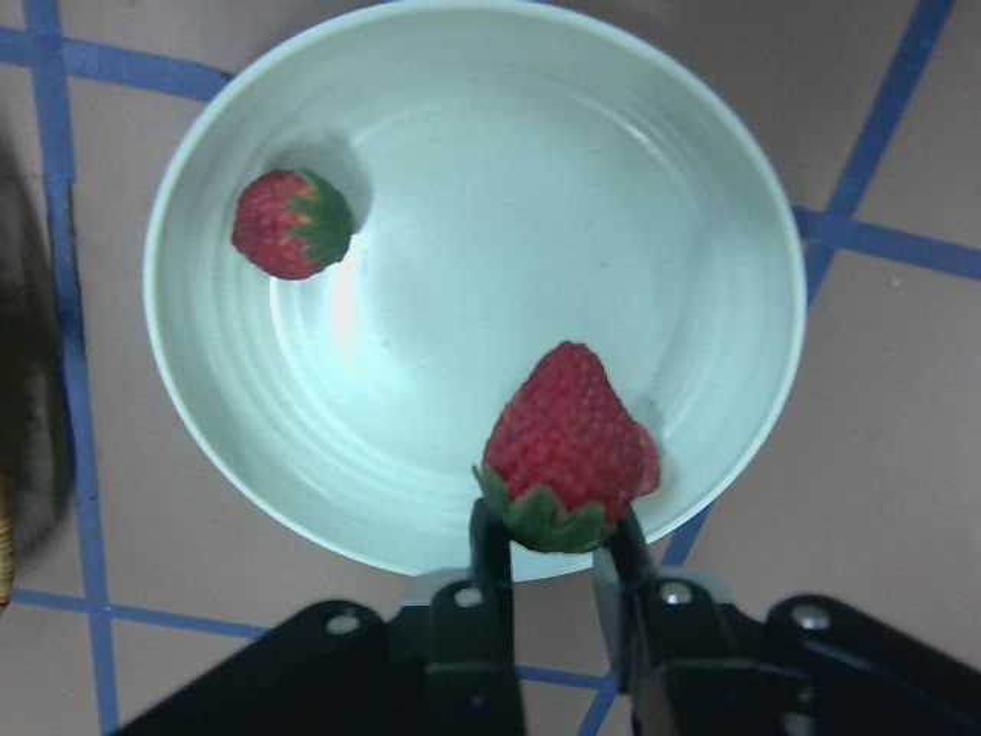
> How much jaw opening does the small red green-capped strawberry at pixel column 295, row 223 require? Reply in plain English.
To fit around the small red green-capped strawberry at pixel column 295, row 223, the fingers should spread 3.2 centimeters.
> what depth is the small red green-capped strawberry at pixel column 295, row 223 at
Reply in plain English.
The small red green-capped strawberry at pixel column 295, row 223 lies at roughly 19.6 centimeters from the camera.
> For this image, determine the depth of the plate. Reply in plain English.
The camera sees the plate at a depth of 21.5 centimeters.
